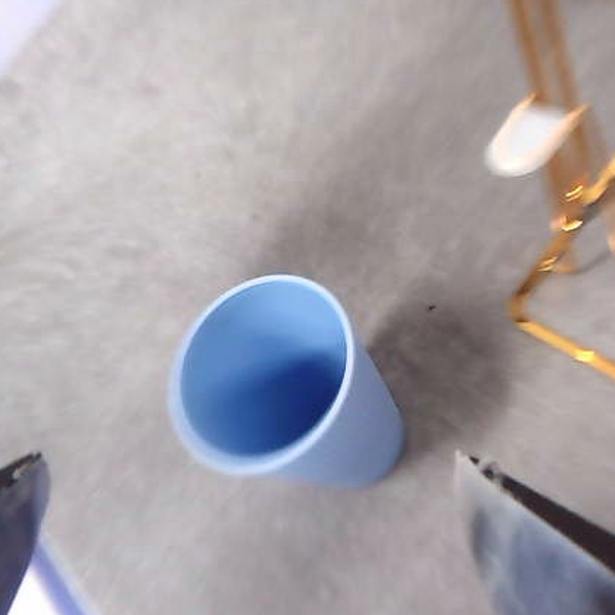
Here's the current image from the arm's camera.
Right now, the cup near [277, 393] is 214mm from the gripper tips.
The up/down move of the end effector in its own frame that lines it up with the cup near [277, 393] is 74mm down.
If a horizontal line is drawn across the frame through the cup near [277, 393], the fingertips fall below it.
